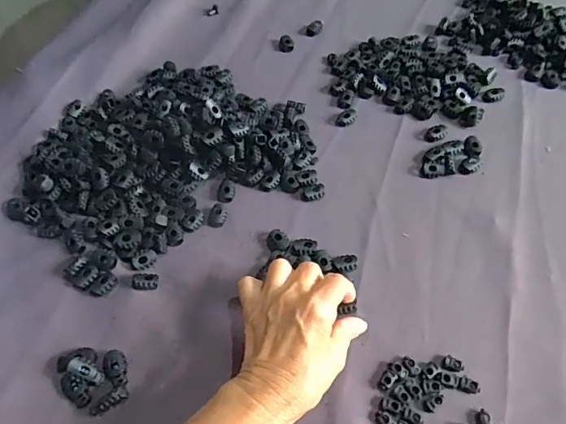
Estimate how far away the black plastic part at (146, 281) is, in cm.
39.7
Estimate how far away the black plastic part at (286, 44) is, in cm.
56.9
